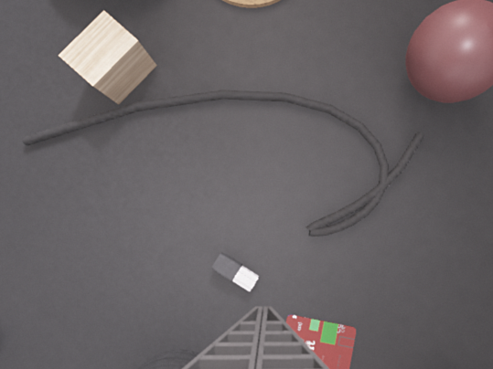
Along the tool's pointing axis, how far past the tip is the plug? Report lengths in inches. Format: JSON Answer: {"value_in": 2.7}
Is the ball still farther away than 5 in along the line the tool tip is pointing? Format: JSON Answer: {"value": false}
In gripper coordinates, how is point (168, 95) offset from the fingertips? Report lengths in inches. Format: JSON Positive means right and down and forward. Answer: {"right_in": -3.2, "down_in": -4.5, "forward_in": 4.7}
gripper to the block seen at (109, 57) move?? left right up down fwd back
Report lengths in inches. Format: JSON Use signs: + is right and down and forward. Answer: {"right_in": -4.2, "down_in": -5.3, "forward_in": 3.4}
